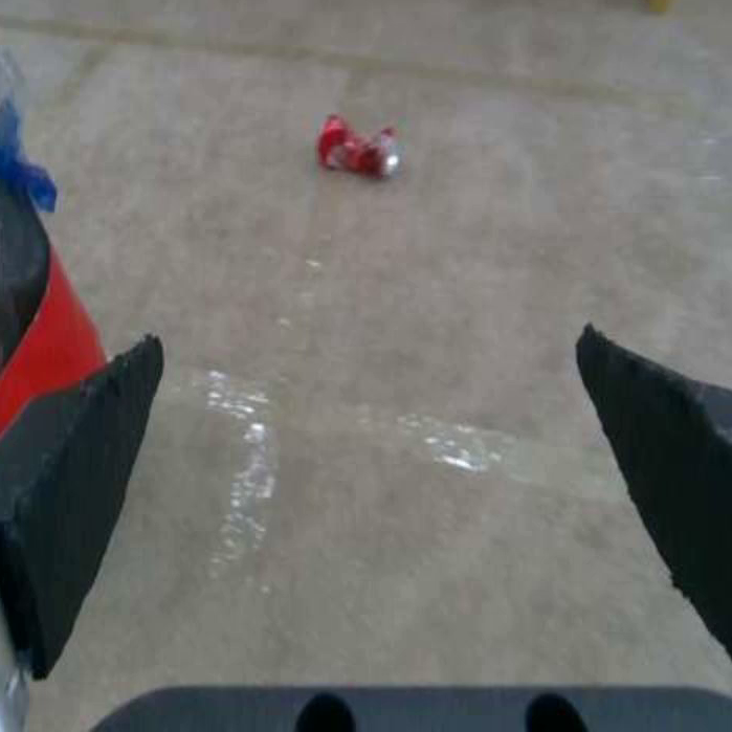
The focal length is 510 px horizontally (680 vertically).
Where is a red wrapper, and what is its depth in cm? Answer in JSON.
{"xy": [359, 148], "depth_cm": 75.9}
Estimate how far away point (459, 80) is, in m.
0.93
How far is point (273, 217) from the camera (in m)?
0.74
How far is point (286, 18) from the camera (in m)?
1.07
